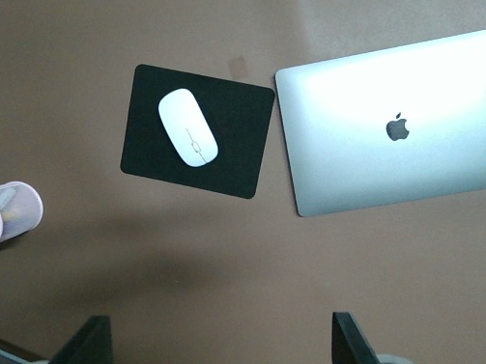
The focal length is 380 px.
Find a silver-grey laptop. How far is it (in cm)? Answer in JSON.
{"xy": [409, 123], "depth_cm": 50.9}
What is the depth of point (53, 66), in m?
0.55
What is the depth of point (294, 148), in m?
0.53
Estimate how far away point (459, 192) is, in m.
0.52
